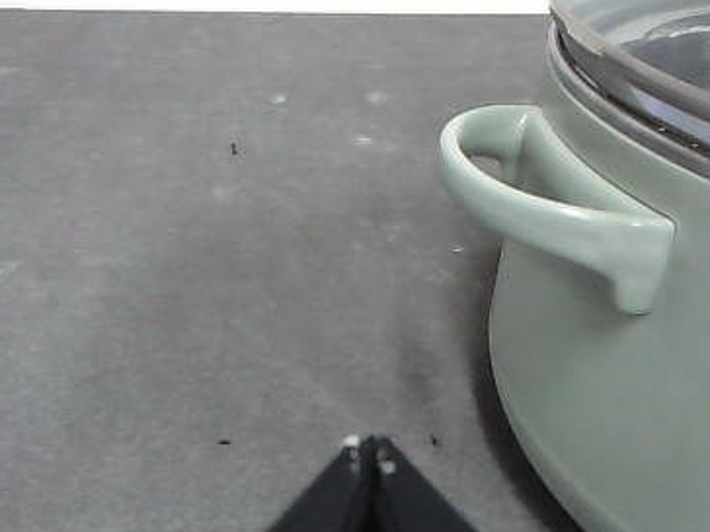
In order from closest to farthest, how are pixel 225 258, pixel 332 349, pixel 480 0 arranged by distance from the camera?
pixel 332 349, pixel 225 258, pixel 480 0

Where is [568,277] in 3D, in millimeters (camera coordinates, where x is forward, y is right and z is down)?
(232, 56, 3)

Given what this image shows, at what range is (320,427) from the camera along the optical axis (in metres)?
0.311

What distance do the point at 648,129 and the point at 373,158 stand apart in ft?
1.018

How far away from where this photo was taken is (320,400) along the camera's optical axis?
324mm

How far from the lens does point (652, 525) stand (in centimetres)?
22.5

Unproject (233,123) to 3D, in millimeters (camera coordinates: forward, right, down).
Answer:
(540, -74, -86)

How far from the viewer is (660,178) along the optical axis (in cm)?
19.3

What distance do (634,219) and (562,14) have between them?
0.243 ft

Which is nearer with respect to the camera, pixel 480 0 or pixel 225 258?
pixel 225 258

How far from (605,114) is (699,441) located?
0.081 m

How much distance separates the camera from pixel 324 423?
314 millimetres

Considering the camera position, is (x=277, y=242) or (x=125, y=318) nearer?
(x=125, y=318)

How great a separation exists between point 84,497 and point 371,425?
0.322 feet

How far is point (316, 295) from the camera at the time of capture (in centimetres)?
38.3

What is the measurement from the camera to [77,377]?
332 mm

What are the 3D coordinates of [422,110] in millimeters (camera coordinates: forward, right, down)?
(564, 43, -99)

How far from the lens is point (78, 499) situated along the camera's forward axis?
0.281m

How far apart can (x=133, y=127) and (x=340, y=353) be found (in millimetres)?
250

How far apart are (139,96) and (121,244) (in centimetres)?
19.1

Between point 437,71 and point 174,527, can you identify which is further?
point 437,71

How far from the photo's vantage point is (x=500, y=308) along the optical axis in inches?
11.59

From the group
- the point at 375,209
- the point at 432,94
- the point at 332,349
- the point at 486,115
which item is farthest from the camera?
the point at 432,94
